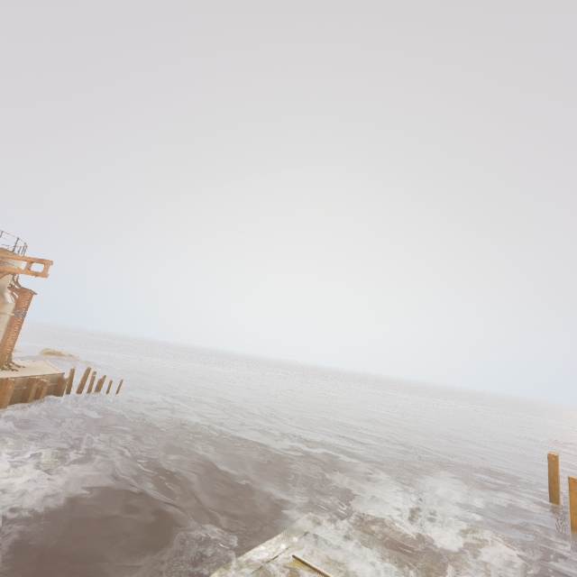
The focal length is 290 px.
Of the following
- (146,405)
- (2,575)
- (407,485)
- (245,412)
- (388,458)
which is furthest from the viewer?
(245,412)

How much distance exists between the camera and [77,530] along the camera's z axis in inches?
319

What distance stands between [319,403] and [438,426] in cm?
1603

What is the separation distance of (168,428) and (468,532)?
1702cm

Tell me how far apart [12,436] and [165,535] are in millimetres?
11142

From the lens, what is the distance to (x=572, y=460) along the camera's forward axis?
30.0 meters

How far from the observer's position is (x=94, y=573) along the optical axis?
271 inches

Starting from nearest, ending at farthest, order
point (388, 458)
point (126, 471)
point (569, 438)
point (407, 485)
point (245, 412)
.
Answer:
point (126, 471) → point (407, 485) → point (388, 458) → point (245, 412) → point (569, 438)

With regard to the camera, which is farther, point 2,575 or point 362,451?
point 362,451

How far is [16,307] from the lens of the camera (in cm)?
2036

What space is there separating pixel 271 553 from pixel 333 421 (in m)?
25.0

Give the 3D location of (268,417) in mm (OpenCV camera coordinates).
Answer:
(-1929, 12304, 27438)

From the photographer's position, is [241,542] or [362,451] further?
[362,451]

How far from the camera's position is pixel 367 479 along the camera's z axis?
15.8 meters

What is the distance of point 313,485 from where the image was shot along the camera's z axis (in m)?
13.9

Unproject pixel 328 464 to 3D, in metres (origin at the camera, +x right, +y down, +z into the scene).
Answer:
(2.38, 10.47, 17.14)

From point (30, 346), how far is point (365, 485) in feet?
241

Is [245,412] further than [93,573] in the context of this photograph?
Yes

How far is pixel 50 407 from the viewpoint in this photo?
19000 millimetres

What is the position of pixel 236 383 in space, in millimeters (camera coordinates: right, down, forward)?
(-9304, 17072, 51781)

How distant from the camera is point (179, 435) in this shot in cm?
1816

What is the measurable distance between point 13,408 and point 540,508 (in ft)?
97.2

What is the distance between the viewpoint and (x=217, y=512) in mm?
10375
